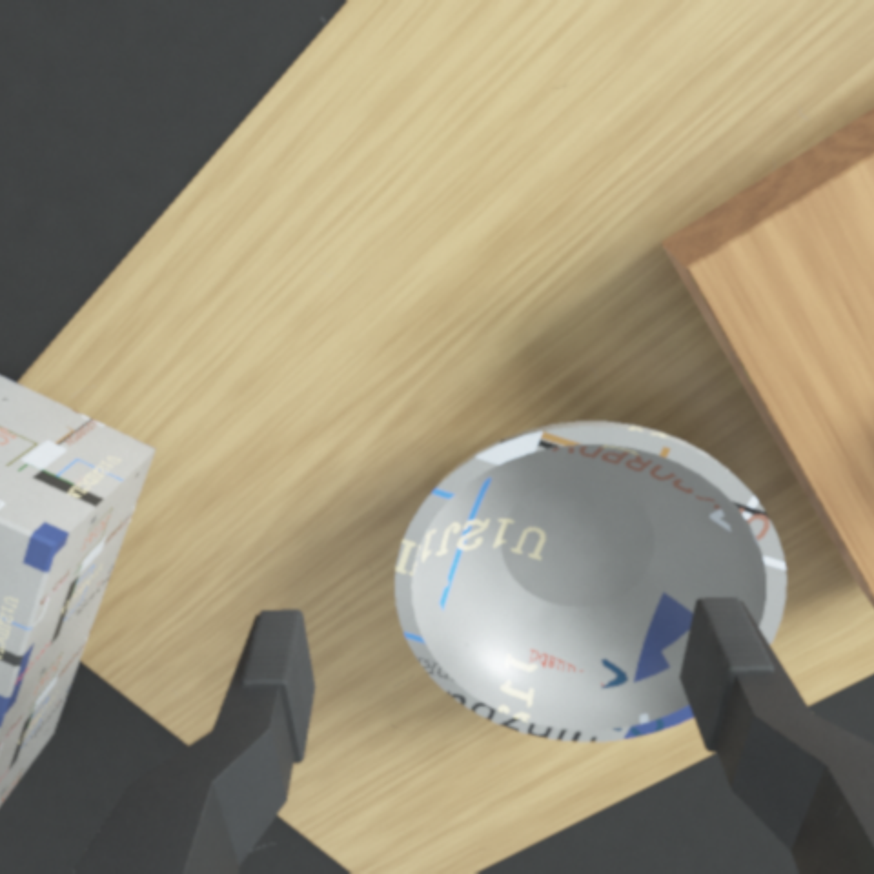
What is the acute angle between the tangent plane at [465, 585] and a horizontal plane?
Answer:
approximately 40°
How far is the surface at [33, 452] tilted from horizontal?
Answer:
approximately 90°
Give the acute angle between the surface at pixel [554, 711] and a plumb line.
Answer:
approximately 19°
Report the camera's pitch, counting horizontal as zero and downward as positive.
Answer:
approximately 65°
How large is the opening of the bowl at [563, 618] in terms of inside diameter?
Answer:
approximately 8 centimeters
